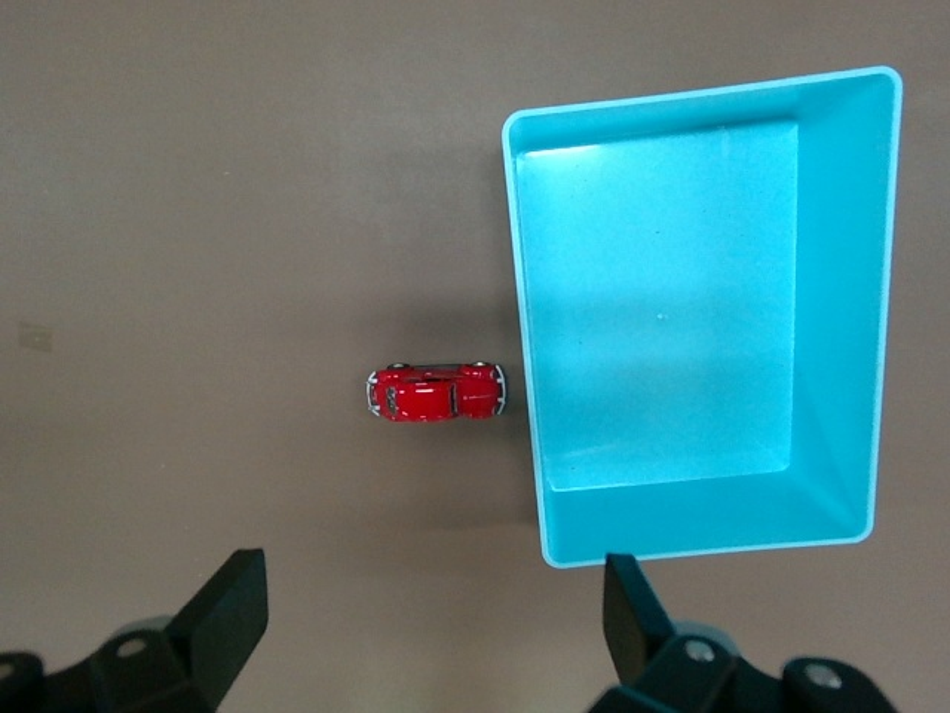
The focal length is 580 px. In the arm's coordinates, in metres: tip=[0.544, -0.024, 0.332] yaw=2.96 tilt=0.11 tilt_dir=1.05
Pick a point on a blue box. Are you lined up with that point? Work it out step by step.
Blue box: pixel (701, 233)
Where the gripper would land: (476, 345)
Error right in the picture: about 0.181 m
Error up in the picture: about 0.091 m
Picture right, in the arm's axes = (cos(yaw), sin(yaw)) = (cos(2.96), sin(2.96)) = (-0.984, 0.181)
Picture up, in the arm's axes = (-sin(yaw), cos(yaw)) = (-0.181, -0.984)
Move = error right * picture right + error up * picture up = 0.181 * (-0.984, 0.181) + 0.091 * (-0.181, -0.984) = (-0.195, -0.057) m
New position = tip + move = (0.544, -0.024) + (-0.195, -0.057) = (0.349, -0.081) m
Distance to move = sqrt((-0.195)^2 + (-0.057)^2) = 0.203 m
Lined up (within 0.02 m)? 0.203 >= 0.02, so no
